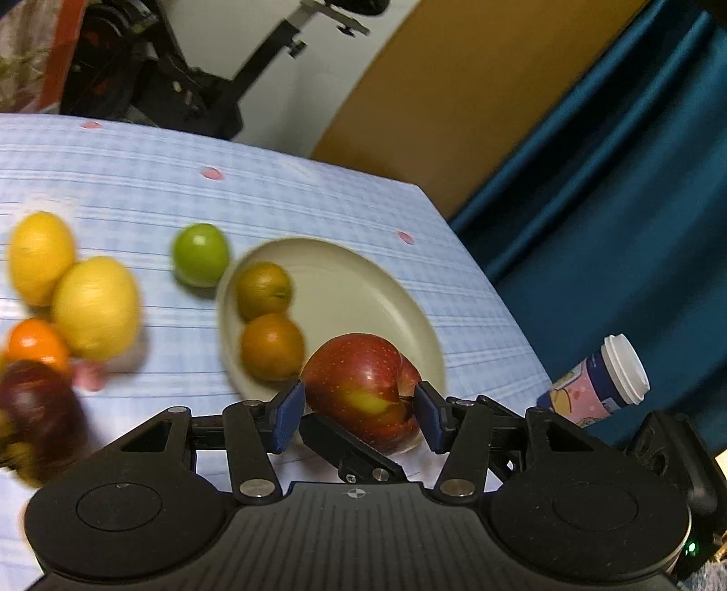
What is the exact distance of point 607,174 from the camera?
1.397ft

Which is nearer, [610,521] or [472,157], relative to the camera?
[610,521]

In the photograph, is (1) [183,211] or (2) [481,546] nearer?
(2) [481,546]

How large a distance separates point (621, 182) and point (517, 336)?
310 mm

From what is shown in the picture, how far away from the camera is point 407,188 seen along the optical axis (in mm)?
601

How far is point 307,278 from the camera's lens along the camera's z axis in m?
0.288

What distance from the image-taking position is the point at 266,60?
2.297 ft

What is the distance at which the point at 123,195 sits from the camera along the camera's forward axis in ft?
0.778

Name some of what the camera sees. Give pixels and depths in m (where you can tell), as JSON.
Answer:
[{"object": "dark red fruit", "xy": [37, 405]}, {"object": "lidded paper cup", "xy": [605, 387], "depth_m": 0.283}, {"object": "cream plate", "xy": [364, 282], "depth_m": 0.316}, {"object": "green fruit", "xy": [200, 253], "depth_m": 0.207}, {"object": "blue checked cloth", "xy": [318, 200], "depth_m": 0.397}]

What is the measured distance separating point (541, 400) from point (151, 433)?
0.412m

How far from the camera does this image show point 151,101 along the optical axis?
0.760m

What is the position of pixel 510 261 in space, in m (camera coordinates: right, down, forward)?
(0.294, -0.086, 0.605)

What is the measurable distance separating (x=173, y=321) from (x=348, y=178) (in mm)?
363

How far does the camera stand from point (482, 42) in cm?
41.8

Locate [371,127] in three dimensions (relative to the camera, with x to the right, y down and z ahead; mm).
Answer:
(27, -326, 558)

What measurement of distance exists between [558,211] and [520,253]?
4.45 inches

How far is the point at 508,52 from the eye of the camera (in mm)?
421

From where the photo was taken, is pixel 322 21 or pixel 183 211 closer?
pixel 183 211
